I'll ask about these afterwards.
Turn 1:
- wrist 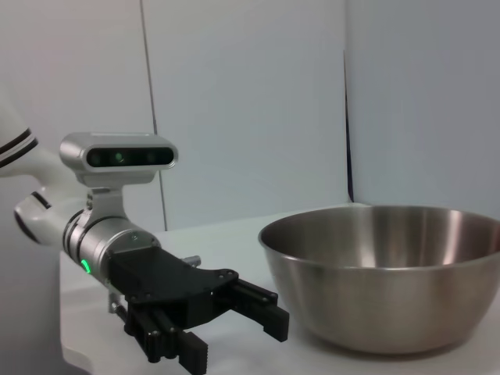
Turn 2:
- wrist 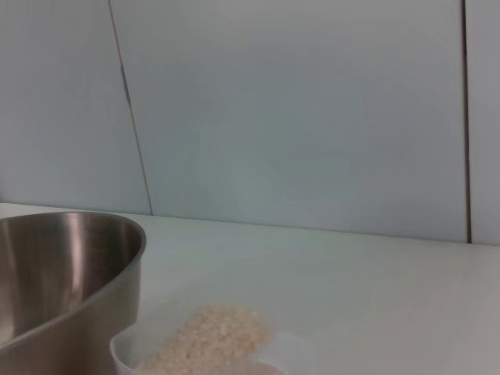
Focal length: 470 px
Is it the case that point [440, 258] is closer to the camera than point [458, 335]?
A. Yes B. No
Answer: B.
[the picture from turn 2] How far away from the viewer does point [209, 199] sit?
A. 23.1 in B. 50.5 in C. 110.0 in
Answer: A.
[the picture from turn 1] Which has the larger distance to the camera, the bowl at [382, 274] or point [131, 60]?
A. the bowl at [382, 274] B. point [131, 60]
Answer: B.
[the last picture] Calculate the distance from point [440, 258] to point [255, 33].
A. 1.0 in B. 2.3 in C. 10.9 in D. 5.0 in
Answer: C.
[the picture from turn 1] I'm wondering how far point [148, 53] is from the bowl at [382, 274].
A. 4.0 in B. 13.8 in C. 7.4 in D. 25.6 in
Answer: D.
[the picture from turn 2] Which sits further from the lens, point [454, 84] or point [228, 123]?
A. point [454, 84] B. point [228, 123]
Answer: B.
